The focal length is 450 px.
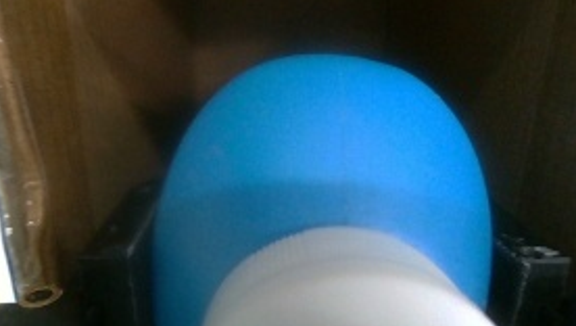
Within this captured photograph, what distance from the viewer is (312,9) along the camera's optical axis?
0.222m

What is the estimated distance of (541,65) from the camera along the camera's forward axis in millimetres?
100

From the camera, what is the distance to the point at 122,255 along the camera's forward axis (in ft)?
0.233

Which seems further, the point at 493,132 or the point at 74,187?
the point at 493,132

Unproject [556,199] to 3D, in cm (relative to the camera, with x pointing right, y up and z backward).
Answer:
(4.6, -0.6, -8.1)

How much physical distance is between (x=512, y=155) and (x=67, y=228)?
0.096m

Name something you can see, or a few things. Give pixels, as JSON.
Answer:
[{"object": "blue rounded bottle", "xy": [324, 164]}]

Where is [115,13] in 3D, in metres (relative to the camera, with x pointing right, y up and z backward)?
(-0.042, 0.036, -0.110)

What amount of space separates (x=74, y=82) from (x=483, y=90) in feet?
0.331

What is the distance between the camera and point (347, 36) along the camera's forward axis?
22.7 cm

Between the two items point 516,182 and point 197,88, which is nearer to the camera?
point 516,182

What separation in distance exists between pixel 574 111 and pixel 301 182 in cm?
5.6

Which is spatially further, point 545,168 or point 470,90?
point 470,90

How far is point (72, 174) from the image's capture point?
82 millimetres

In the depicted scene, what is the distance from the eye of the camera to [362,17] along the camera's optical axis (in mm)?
224

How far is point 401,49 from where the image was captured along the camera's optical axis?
19.9cm

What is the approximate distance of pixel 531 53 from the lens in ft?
0.340

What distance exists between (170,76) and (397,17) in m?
0.101
